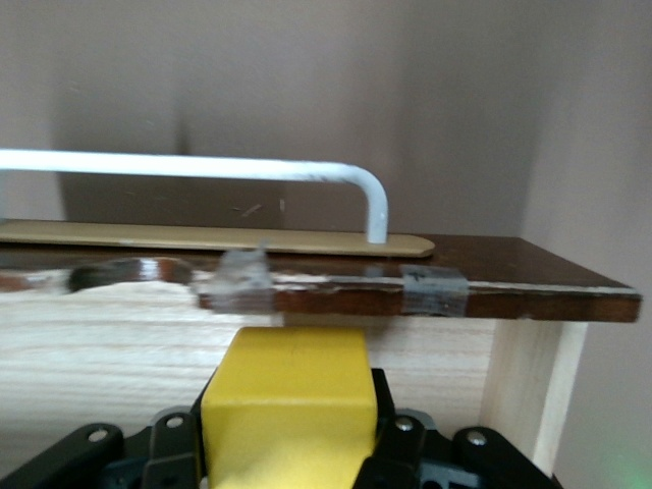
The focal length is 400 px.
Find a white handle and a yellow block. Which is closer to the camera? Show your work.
White handle: pixel (157, 165), depth: about 15.7 cm
Yellow block: pixel (288, 402), depth: about 11.3 cm
Compare the depths: 11.3 < 15.7
Closer to the camera: yellow block
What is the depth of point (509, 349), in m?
0.186
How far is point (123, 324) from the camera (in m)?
0.200
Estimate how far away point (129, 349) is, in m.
0.204
